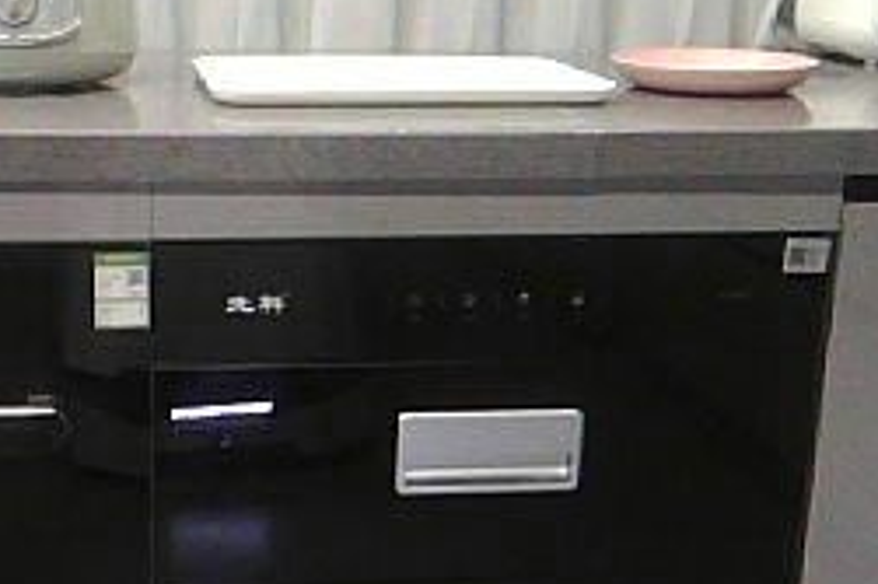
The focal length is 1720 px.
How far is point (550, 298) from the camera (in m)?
1.47
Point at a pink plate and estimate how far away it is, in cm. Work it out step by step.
Pixel: (718, 71)
Opposite edges: (617, 69), (813, 69)
Size in the image = 813 − 617 = 196 px
Real size ≈ 18.3 cm
Distance = focal length × real size / size in the image = 1720 × 18.3 / 196 = 160.6 cm
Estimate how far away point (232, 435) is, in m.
1.47
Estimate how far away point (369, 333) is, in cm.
145.9
